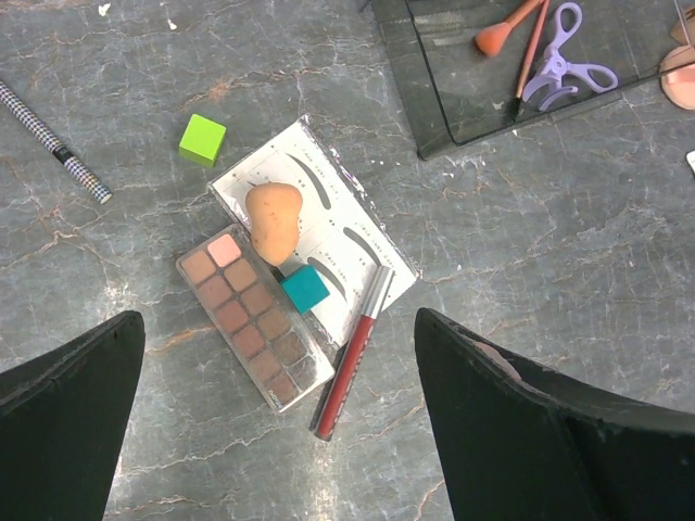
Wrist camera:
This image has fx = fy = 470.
> Give the lateral move that would center the gripper on the peach sponge at pixel (x=274, y=220). I need it in centimeters.
Left by 0.3 cm
> how far ahead along the gripper direction is the peach sponge at pixel (x=274, y=220)
I need it in centimeters.
About 13.6 cm
